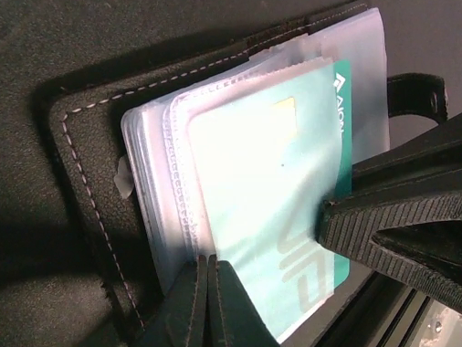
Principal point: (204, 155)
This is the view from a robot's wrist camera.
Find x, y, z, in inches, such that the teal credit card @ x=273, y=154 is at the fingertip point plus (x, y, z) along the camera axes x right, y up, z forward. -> 0.7, 1.3, 0.2
